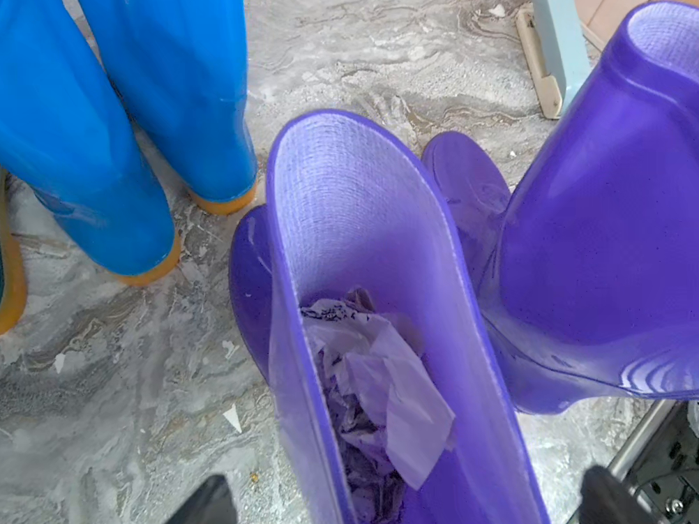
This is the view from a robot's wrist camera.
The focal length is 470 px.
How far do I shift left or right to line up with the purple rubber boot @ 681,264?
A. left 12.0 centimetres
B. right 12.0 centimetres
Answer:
B
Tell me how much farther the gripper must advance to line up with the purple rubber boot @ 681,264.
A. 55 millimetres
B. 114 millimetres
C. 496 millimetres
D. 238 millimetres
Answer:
B
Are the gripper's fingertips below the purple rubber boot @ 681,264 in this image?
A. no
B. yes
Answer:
B
